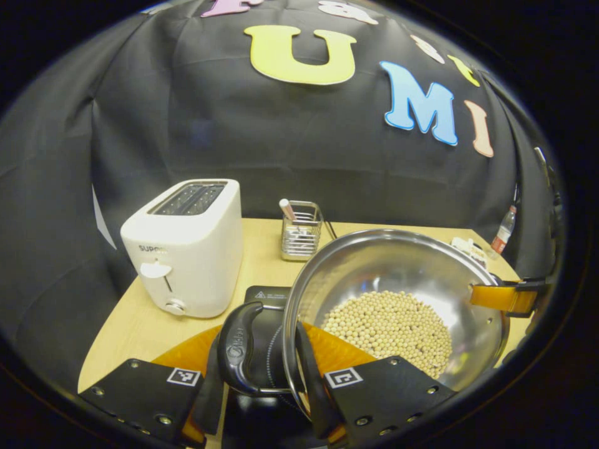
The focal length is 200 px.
Which one is closer to the lens, the spot at [244, 350] or the white toaster seen at [185, 249], in this image?
spot at [244, 350]
How far into the scene is the spot at [255, 148], counting from the camera in meters? Leave out the unit.
0.497
How far away from the viewer does the black pot handle seen at [239, 349] sit in meters? Leave out the unit.
0.086
